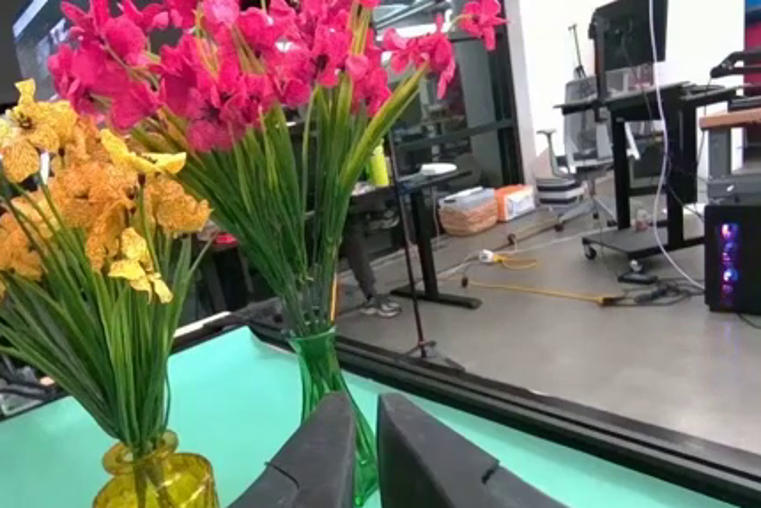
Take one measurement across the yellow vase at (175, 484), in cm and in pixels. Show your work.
Actual span ≈ 6.1 cm
Opposite edges: (107, 484), (213, 484)
Apparent span = 213 − 107 = 106 px
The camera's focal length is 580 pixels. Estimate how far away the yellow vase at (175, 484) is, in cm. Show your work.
Depth = focal length × actual span / apparent span = 580 × 6.1 / 106 = 33.4 cm
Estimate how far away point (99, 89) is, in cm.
30.1
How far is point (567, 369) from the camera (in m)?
2.353
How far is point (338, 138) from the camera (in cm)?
32.9
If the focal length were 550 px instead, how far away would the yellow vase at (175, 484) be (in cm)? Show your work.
Depth = focal length × actual span / apparent span = 550 × 6.1 / 106 = 31.7 cm
